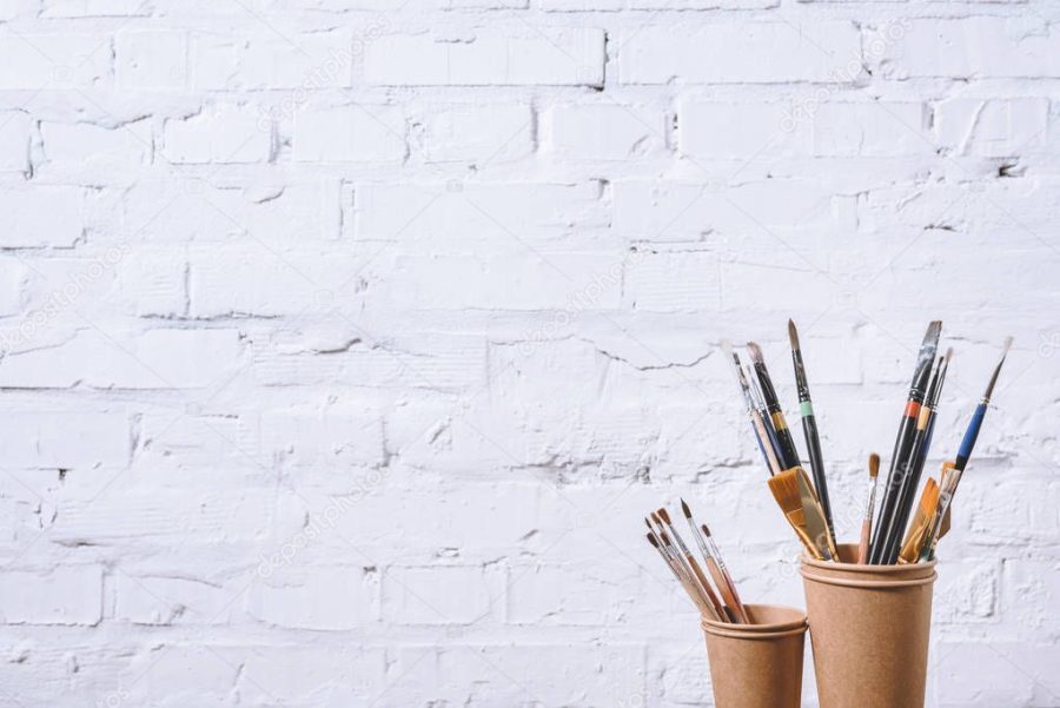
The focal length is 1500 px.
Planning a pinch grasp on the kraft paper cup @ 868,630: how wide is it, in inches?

Something like 3 inches.

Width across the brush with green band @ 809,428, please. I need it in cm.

Somewhere near 1 centimeter.

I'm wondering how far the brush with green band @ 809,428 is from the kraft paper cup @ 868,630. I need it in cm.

Straight line: 16 centimeters.

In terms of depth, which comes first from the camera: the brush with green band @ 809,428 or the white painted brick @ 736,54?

The nearer one is the brush with green band.

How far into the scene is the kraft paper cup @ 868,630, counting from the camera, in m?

It's about 1.02 meters away.

